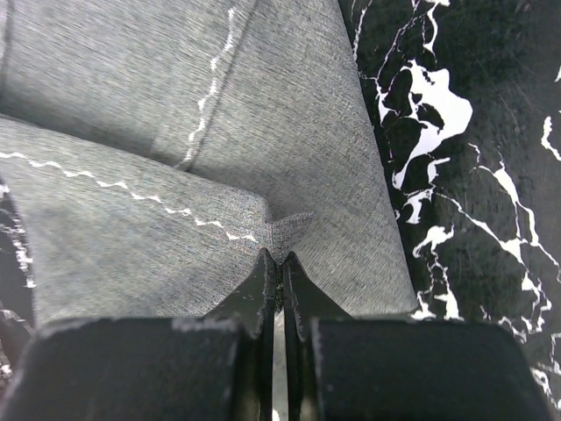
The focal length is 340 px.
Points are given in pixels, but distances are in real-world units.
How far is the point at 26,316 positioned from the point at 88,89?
0.210 metres

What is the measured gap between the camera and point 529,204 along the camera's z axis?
155 millimetres

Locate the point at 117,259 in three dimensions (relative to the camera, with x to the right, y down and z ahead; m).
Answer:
(-0.105, 0.028, 0.216)

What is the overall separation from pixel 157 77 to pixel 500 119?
17.7 cm

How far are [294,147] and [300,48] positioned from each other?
4.7 cm

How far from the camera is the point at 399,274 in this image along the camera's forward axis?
178 millimetres

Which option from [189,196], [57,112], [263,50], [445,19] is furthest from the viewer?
[57,112]

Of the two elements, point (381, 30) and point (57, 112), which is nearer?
point (381, 30)

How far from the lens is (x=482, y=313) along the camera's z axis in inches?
6.87

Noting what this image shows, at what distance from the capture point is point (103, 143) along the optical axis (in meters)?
0.219

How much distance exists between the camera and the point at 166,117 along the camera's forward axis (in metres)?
0.198

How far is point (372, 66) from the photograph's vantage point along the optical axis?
160 mm

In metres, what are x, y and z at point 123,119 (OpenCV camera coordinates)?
(-0.099, -0.058, 0.209)

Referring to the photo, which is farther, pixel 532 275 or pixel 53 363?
pixel 532 275

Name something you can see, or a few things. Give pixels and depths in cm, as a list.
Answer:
- cloth (280, 261): 13.1 cm

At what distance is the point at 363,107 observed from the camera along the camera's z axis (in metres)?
0.164

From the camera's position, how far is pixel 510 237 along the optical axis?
0.529 feet

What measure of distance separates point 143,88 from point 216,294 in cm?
12.8
